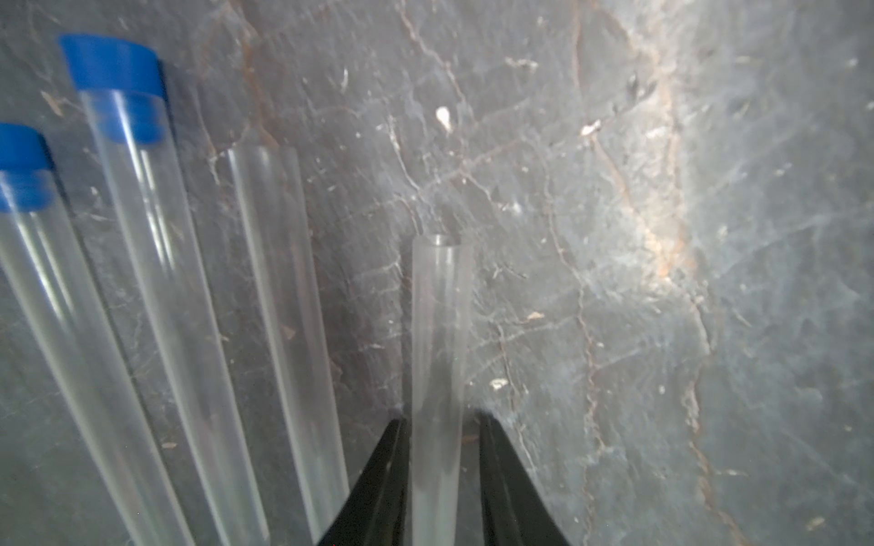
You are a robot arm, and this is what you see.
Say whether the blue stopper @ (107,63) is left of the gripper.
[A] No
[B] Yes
B
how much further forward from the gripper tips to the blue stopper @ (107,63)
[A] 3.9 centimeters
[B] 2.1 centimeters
B
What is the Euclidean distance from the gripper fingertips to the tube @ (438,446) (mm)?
4 millimeters
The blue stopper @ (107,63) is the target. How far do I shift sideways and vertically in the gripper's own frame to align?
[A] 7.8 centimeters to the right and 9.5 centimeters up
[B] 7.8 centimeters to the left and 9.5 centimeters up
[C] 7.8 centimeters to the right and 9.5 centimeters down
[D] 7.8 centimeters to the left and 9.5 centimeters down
B
